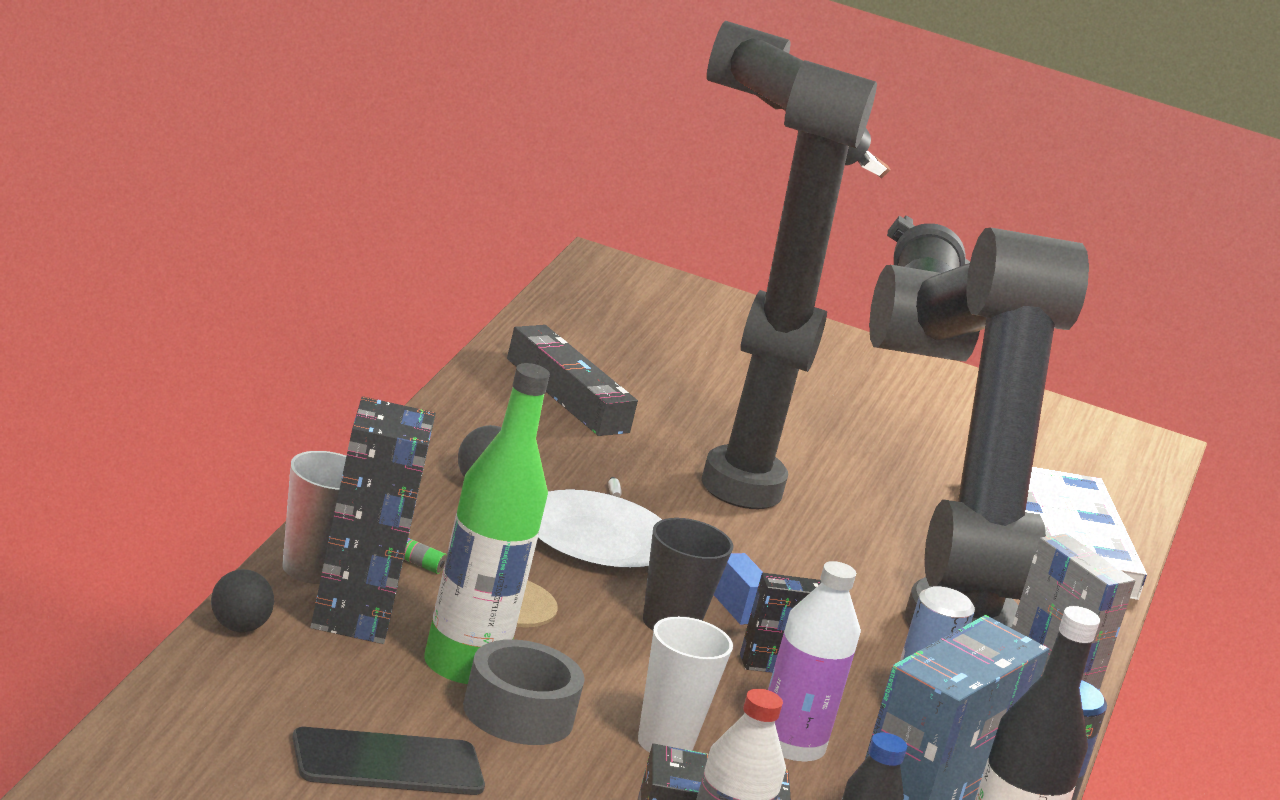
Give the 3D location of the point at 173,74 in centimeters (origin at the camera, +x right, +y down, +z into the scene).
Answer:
(-90.0, -62.8, 618.3)

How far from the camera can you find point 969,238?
6.36m

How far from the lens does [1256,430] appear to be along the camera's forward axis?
18.992ft

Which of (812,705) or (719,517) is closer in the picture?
(812,705)

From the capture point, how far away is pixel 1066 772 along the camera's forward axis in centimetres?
265.2

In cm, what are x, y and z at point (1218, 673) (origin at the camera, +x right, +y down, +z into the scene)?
(87.9, 41.6, 487.1)

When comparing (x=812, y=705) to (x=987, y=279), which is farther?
(x=987, y=279)

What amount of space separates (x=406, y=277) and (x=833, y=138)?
2511 mm

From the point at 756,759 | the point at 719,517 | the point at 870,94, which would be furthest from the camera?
the point at 719,517

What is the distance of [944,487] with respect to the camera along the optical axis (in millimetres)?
3532

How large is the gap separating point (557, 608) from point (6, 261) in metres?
2.40

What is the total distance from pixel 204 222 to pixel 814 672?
2885mm

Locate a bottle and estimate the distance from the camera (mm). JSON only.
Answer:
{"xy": [492, 536], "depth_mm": 2847}

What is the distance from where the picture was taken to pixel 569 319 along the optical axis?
372.0 centimetres

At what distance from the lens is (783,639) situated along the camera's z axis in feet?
9.51

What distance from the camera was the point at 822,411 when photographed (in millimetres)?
3645

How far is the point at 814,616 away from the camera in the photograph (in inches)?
113.02

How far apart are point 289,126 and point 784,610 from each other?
3227mm

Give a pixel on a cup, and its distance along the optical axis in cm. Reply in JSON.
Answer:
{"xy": [681, 681], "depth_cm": 282.8}
